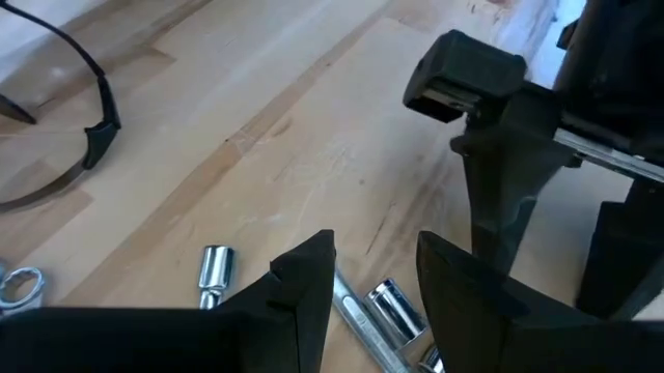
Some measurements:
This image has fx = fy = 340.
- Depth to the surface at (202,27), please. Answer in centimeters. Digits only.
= 24.5
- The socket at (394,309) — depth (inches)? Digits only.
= 5.7
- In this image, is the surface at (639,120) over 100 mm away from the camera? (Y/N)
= Y
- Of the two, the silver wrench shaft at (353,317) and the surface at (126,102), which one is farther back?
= surface at (126,102)
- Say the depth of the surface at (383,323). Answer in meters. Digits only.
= 0.146
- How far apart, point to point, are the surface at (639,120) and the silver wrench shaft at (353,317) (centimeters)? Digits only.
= 13.8
